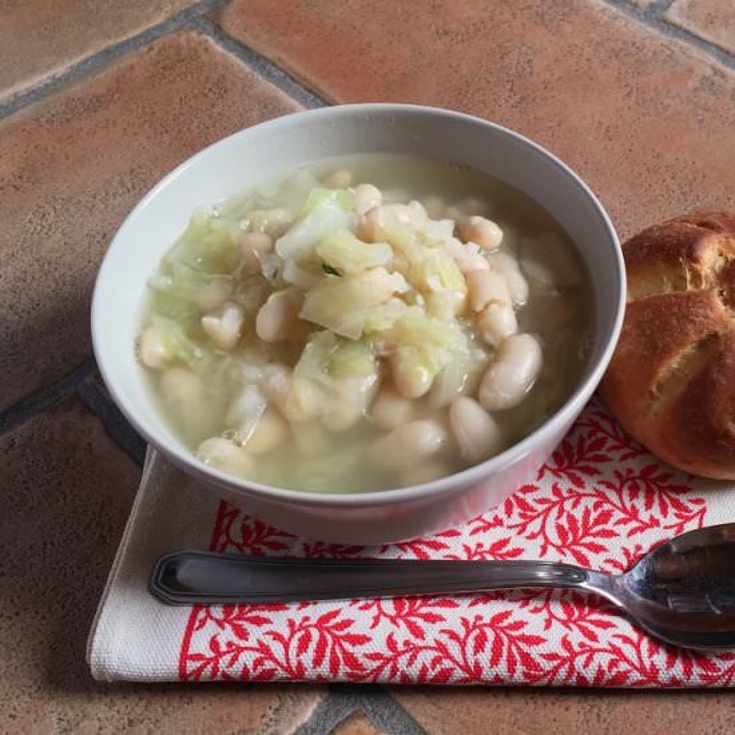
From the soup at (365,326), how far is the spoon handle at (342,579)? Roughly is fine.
Somewhere around 0.07 meters.
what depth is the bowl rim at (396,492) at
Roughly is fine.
Approximately 0.36 meters.
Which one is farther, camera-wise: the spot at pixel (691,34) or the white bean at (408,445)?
The spot at pixel (691,34) lies farther out.
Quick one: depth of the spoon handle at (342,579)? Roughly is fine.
Roughly 0.40 meters.
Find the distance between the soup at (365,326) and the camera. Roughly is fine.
Somewhere near 0.40 meters.
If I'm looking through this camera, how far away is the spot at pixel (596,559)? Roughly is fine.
I'd say 0.40 meters.
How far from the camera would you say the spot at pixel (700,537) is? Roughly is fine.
Maybe 0.40 meters.
